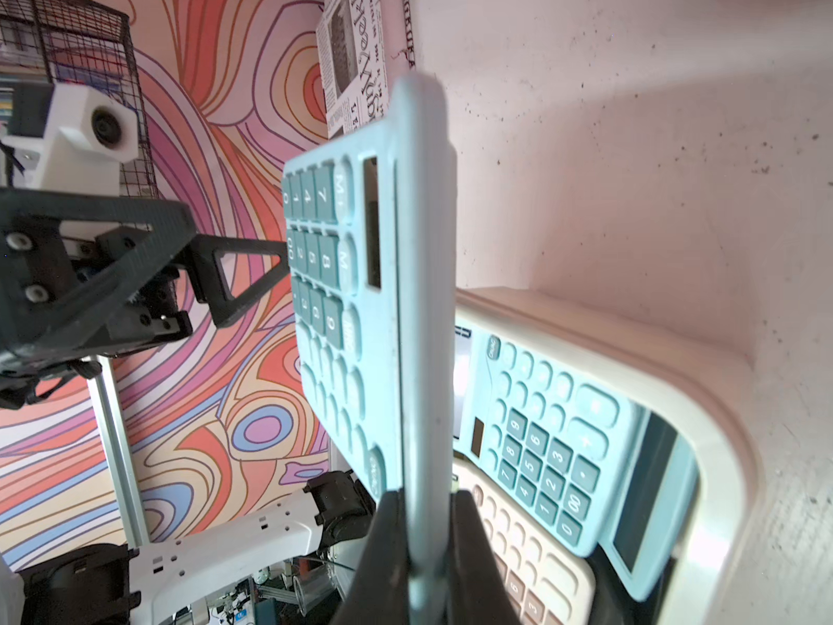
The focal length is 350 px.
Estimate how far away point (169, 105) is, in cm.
52.8
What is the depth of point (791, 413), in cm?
19.8
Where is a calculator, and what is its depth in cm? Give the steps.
Pixel: (368, 189)
Edges: (368, 124), (368, 490)
Apparent span = 490 − 124 = 366 px
True span ≈ 10.5 cm
Distance = focal length × true span ÷ apparent span = 350 × 10.5 ÷ 366 = 10.0 cm
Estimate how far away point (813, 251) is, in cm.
18.3
